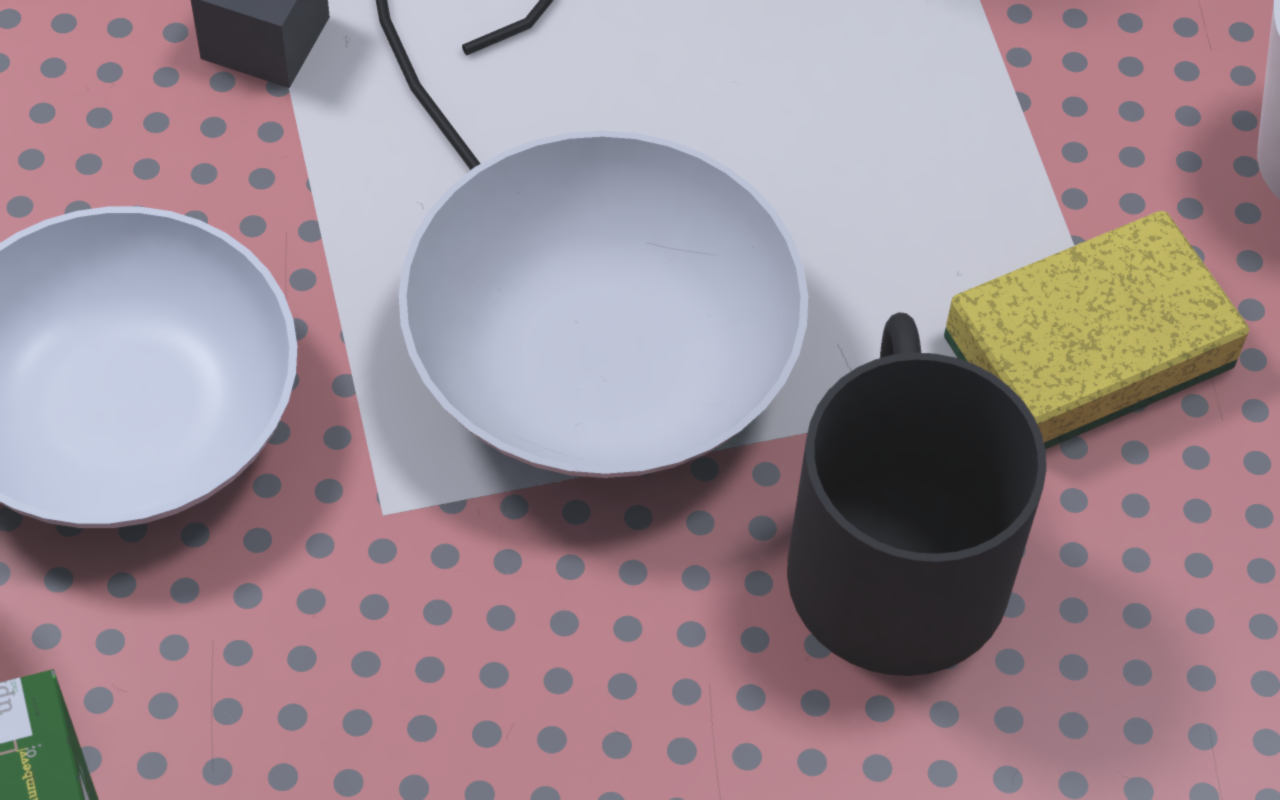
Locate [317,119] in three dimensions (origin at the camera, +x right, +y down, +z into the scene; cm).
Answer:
(-13.4, -11.6, 116.7)

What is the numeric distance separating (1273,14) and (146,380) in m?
0.46

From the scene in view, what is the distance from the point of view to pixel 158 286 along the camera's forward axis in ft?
3.64

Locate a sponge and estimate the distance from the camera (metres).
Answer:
(1100, 327), 1.090 metres

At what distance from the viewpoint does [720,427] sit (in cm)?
106.8

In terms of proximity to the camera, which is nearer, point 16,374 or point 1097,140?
point 16,374

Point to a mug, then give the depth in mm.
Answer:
(918,492), 1078 mm

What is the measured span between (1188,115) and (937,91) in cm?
10.6

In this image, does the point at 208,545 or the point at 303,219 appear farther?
the point at 303,219

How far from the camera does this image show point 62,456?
1076mm

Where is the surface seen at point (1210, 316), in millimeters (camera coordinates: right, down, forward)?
(222, -32, 1094)

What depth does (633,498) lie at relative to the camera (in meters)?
1.08

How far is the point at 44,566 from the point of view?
3.464 ft

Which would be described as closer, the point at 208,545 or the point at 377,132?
the point at 208,545

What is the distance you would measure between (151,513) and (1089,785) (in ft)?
1.17

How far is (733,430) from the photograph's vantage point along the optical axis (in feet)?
3.42

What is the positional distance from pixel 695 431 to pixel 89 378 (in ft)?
0.78

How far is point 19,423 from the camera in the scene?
1.08 metres

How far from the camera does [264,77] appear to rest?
1175 mm
